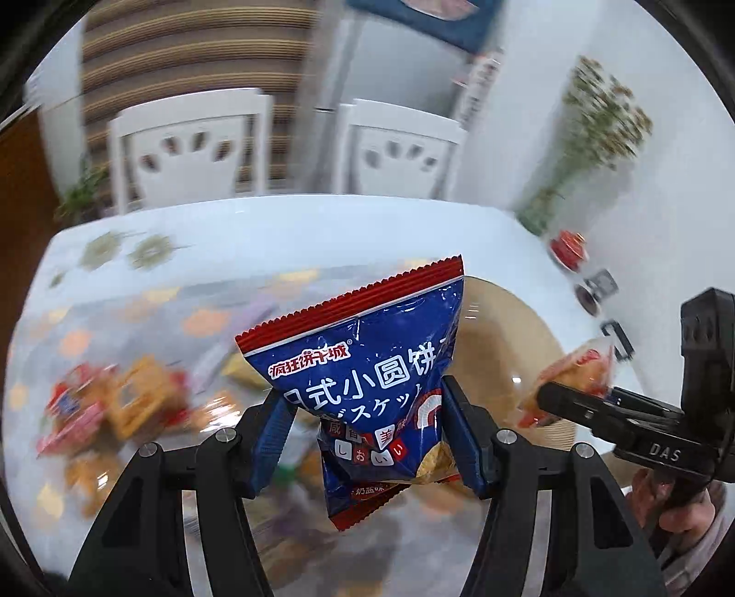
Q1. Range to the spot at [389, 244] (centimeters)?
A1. Approx. 45.0 centimeters.

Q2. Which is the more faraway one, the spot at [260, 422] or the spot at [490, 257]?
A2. The spot at [490, 257].

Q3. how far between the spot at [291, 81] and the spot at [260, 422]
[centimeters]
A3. Approx. 164.2 centimeters.

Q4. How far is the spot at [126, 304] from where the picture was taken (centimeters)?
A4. Approx. 26.2 centimeters.

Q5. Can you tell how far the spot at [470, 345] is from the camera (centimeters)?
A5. Approx. 29.5 centimeters.

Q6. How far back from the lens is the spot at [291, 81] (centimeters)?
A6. Approx. 113.2 centimeters.

